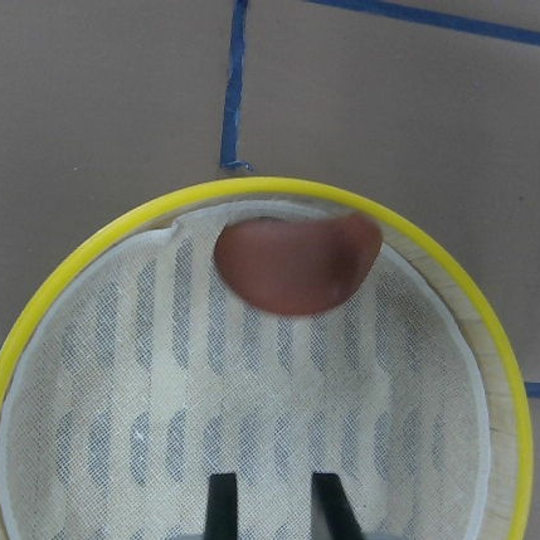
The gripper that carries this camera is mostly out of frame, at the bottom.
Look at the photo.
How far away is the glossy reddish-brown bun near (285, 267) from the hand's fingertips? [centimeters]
That's about 13.4 centimeters.
